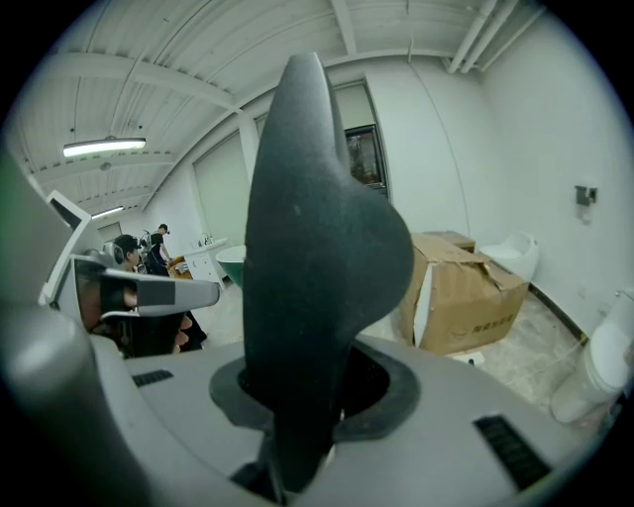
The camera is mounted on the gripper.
Point (231, 193) is at a depth of 2.25 m.
Of the two, point (239, 244) and point (432, 344), the one nearest the camera is point (432, 344).
From the camera's viewpoint, the farther of point (451, 274) and point (214, 268) is point (214, 268).
The distance from point (214, 268) to point (432, 344) is 2.82 m.
The distance between the lens and point (183, 187) is 2.38 m.
The Euclidean distance from point (183, 187) to point (186, 222) measures 0.75 m.
Point (186, 222) sits 2.63 m from the camera.
